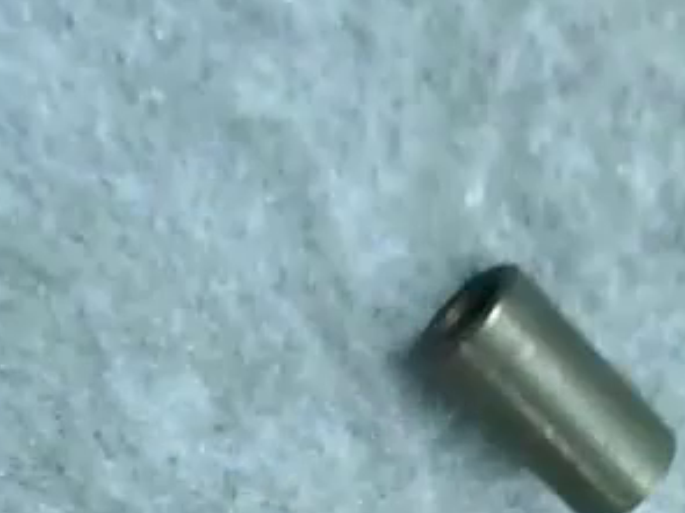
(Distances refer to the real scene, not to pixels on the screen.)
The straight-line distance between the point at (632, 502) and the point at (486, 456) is 0.9 inches.
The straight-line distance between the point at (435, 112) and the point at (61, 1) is 1.9 inches.
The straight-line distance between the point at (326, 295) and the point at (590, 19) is 1.9 inches.
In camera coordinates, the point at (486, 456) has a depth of 5.9 inches.
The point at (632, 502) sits 5.5 inches from the camera.
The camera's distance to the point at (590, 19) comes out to 5.1 inches.
